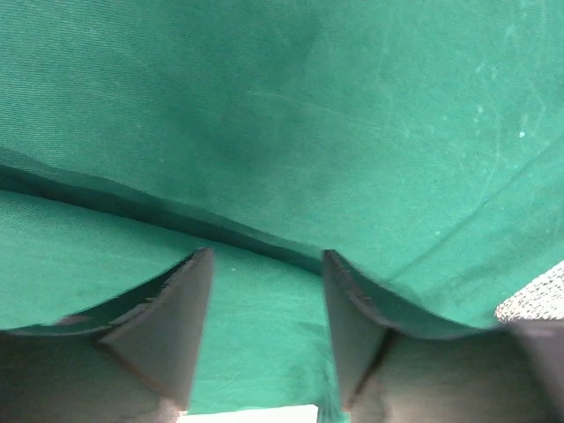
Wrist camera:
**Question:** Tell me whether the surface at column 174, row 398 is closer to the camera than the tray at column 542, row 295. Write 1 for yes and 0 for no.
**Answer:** 1

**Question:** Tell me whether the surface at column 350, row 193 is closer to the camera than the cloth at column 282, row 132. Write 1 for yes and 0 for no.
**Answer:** 0

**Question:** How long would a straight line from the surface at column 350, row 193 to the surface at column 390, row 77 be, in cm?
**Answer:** Around 5.7 cm

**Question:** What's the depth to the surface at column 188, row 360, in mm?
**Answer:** Around 113 mm

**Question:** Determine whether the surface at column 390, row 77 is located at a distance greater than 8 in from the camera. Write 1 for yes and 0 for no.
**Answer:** 0

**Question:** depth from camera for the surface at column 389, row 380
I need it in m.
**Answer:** Around 0.062 m

